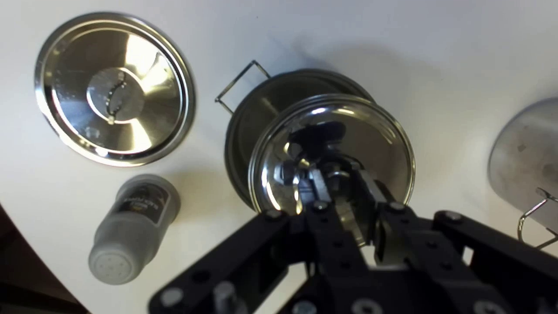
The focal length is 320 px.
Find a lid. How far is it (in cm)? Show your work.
Position in the image: (115, 87)
Edges: (54, 129), (175, 49)
Size in the image = sqrt((175 - 54)**2 + (129 - 49)**2) = 145 px
True size ~ 9.8 cm
Distance from the camera = focal length * true size / size in the image = 320 * 9.8 / 145 = 21.6 cm
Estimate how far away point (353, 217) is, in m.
0.17
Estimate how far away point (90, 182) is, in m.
0.23
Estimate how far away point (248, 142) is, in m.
0.19
